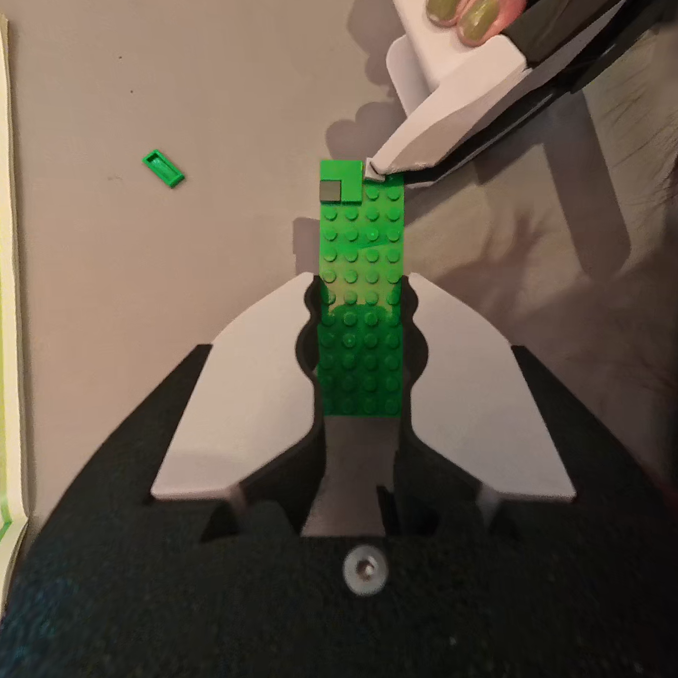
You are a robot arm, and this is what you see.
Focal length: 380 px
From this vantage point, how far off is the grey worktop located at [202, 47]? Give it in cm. 16.8cm
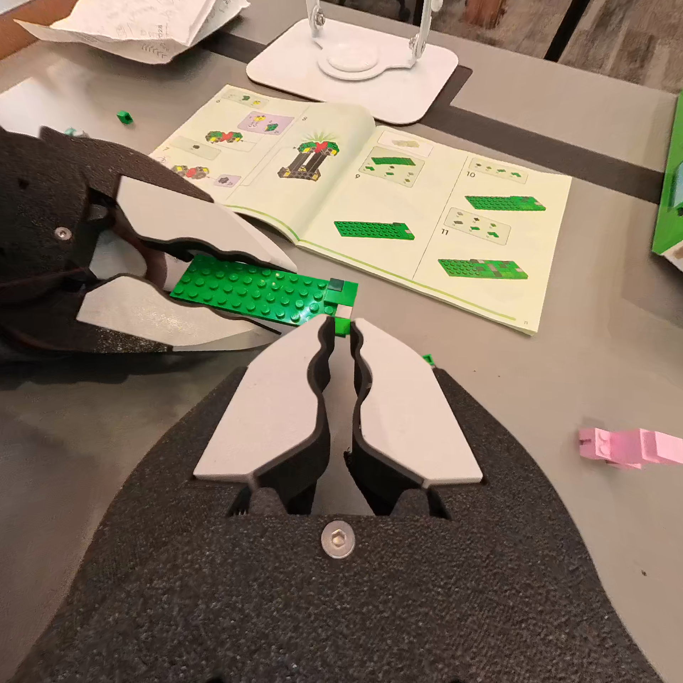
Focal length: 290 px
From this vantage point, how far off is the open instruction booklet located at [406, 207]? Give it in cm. 25.9cm
